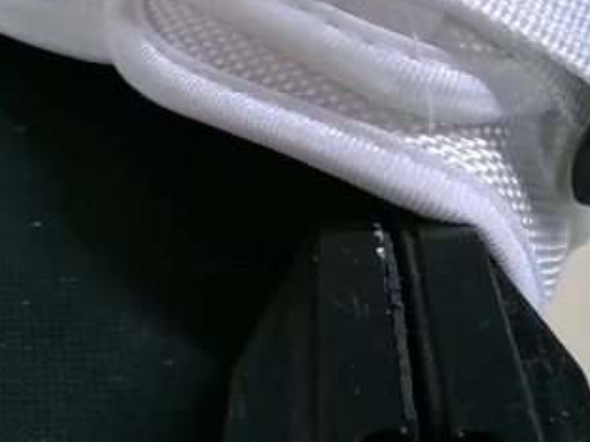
Q1. 120mm — is point x=505, y=129 closer than that to the camera? Return a boolean.
A1. true

Q2. 70mm — is point x=70, y=252 closer than that to the camera? Return a boolean.
A2. false

Q3. 190mm — is point x=48, y=220 closer than that to the camera? Return a boolean.
A3. true

